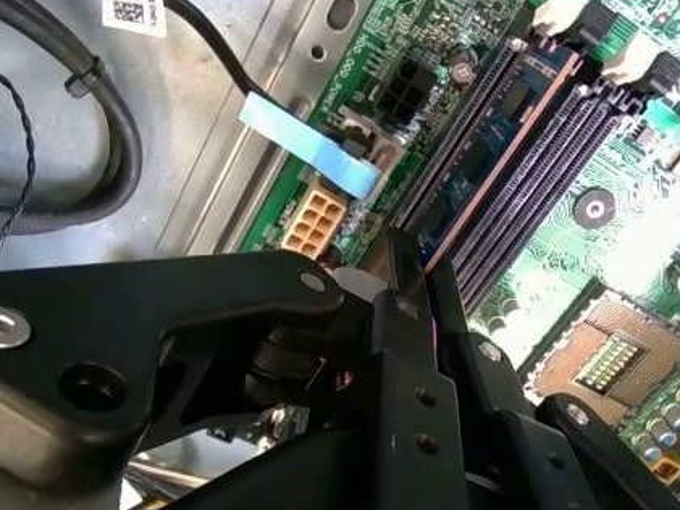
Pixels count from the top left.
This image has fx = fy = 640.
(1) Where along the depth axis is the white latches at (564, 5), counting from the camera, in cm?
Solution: 13.8 centimeters
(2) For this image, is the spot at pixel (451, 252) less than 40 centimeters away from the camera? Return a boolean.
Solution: true
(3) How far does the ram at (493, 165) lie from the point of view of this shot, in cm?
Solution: 16.1 centimeters
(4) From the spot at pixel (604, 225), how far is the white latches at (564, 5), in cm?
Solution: 6.6 centimeters
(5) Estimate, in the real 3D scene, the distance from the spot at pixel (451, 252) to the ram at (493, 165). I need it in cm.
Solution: 2.8 centimeters
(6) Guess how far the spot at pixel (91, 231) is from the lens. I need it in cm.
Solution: 19.8 centimeters
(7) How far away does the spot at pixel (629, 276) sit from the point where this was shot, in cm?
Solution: 18.5 centimeters
